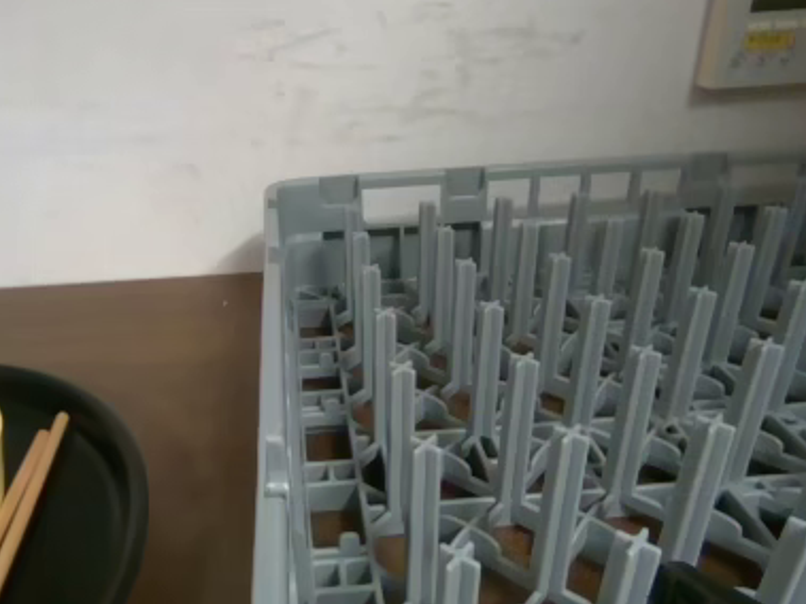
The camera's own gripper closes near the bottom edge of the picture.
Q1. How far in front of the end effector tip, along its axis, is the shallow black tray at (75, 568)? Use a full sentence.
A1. The forward offset of the shallow black tray at (75, 568) from the gripper's fingertips along the gripper's axis is 17.6 centimetres.

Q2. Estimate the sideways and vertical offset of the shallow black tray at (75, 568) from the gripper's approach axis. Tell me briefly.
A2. It's 11.2 centimetres left and 16.0 centimetres down.

